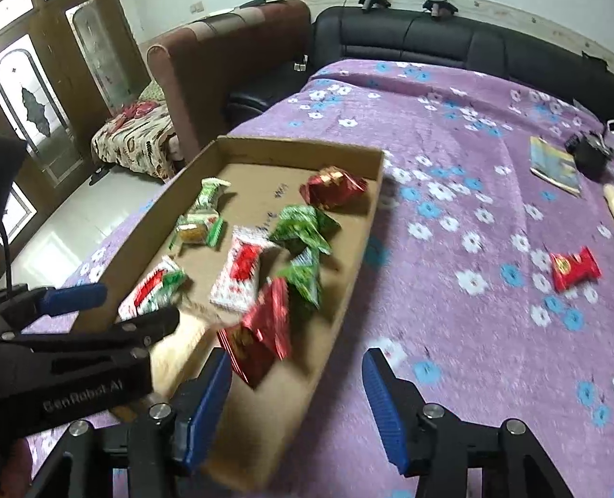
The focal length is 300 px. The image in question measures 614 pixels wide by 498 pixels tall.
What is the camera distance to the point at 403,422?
0.234 ft

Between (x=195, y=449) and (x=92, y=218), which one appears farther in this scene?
(x=92, y=218)

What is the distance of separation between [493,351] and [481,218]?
12.9cm

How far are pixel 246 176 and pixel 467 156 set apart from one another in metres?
0.268

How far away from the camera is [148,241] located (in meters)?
0.263

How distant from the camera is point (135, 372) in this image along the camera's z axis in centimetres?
9.3

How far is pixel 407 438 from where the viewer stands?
0.065m

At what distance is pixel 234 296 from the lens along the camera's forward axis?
209 mm

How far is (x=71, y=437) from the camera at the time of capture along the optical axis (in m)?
0.050

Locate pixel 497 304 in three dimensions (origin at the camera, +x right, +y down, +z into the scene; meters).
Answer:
(0.149, 0.039, 0.193)

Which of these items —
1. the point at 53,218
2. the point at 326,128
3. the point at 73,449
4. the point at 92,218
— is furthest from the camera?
the point at 53,218

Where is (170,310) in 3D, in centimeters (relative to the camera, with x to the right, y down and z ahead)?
(-7.9, 3.4, 15.4)

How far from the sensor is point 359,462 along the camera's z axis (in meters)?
0.140

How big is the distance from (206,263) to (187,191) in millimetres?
104

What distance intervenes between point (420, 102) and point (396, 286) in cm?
36.8

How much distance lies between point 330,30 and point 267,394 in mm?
1600

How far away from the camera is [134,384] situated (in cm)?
9.3

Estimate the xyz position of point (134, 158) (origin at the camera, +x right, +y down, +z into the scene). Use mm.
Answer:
(-1148, -637, 1684)

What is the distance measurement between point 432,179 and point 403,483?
0.896 feet

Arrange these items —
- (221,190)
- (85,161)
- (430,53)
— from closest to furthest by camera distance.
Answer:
(221,190), (430,53), (85,161)

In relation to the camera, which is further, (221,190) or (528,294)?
(221,190)

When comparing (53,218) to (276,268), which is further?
(53,218)

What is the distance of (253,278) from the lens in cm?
21.4
